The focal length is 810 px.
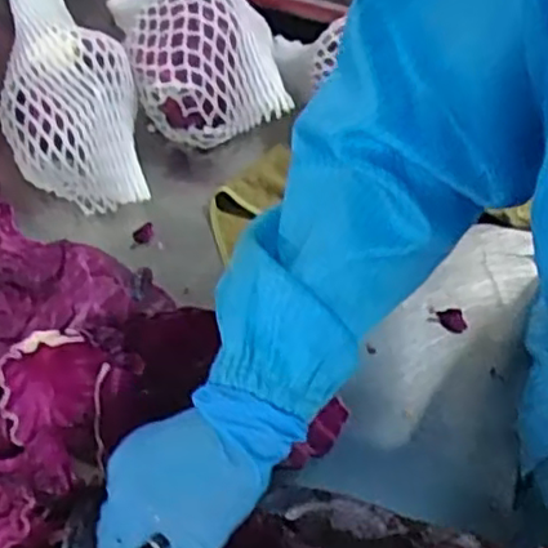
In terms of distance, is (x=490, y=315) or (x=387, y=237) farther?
(x=490, y=315)

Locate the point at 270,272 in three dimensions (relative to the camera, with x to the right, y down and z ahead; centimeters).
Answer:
(-0.2, 0.0, 40.7)

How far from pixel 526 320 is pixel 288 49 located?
28.5 centimetres

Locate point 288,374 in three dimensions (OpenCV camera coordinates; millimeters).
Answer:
(7, 50, 395)

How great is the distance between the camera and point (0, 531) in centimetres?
42.9

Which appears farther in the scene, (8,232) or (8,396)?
(8,232)

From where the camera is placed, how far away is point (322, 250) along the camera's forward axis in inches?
16.16

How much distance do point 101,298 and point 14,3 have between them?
9.69 inches

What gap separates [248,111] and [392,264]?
212 millimetres

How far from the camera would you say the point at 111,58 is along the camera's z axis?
555mm

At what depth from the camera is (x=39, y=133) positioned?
0.545 meters

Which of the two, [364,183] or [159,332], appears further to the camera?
[159,332]

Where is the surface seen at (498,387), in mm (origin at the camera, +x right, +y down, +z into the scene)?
(147, 75, 535)

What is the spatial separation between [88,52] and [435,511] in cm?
37.3

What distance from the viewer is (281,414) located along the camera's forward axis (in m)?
0.396

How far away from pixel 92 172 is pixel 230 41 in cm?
13.1

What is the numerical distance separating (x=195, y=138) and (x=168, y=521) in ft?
1.025

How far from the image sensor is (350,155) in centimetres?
40.4

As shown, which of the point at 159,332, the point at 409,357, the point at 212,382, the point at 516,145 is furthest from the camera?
the point at 409,357

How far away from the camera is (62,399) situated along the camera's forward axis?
1.537ft

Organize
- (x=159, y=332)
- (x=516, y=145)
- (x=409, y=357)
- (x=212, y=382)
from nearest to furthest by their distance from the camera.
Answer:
(x=516, y=145) → (x=212, y=382) → (x=159, y=332) → (x=409, y=357)

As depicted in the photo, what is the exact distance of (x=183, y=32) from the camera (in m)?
0.557

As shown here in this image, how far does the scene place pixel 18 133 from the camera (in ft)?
1.811
